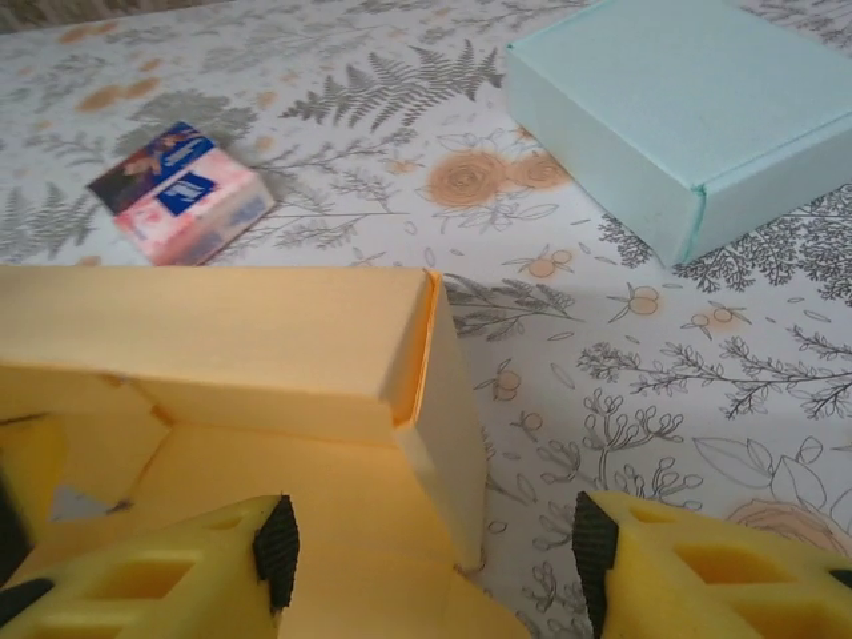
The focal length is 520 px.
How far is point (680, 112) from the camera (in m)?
0.219
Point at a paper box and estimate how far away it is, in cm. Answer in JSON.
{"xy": [203, 429], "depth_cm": 22.5}
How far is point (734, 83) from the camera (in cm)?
22.2
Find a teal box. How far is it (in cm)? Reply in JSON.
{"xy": [696, 116], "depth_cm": 21.6}
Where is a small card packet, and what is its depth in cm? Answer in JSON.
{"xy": [181, 199], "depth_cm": 28.5}
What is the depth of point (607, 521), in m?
0.078
